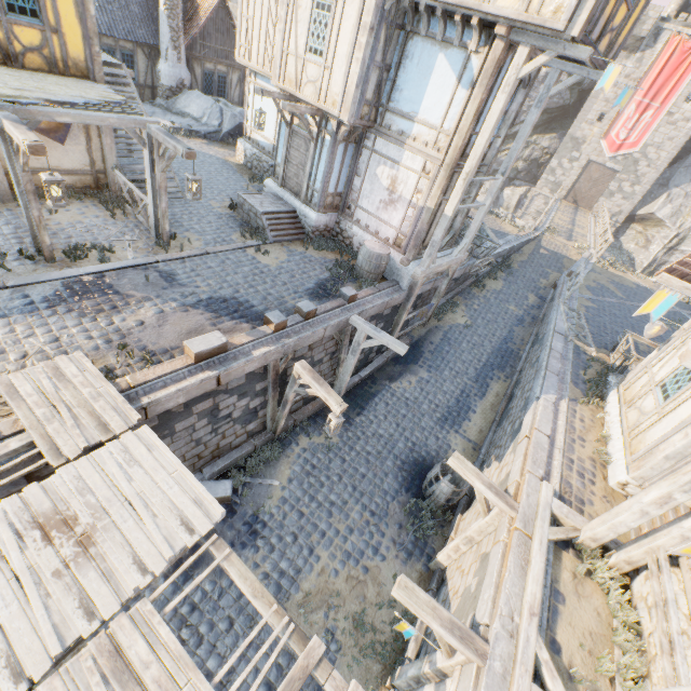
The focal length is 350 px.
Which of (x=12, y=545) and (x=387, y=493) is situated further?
(x=387, y=493)

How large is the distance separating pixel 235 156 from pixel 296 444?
15541mm

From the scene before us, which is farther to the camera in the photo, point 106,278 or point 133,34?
point 133,34

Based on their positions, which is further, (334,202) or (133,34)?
(133,34)

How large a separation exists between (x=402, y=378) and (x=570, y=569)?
306 inches

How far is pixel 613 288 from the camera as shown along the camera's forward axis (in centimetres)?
1856

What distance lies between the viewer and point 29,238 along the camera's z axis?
8617 mm

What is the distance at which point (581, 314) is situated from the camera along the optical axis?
47.1ft

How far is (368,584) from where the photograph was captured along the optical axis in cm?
790

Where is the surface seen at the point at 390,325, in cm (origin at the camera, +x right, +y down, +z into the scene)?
(164, -73, 1266)

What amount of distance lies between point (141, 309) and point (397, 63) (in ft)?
31.3

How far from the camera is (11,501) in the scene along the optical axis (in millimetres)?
4316

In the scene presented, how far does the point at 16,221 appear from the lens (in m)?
8.95

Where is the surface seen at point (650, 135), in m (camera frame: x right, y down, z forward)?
(27.48, -18.92, 31.12)

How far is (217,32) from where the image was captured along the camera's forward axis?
64.5 ft

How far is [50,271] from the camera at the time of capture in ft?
26.0

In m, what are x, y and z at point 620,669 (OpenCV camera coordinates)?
(3.92, 4.63, 4.93)

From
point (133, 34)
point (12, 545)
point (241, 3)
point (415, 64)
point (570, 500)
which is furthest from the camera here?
point (133, 34)

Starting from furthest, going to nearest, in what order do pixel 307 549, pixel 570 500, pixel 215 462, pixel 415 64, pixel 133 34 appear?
pixel 133 34, pixel 415 64, pixel 215 462, pixel 307 549, pixel 570 500

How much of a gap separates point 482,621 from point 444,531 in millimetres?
4424

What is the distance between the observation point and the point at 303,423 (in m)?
10.4

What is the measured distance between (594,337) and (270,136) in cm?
1590

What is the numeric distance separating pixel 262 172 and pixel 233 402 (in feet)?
41.1
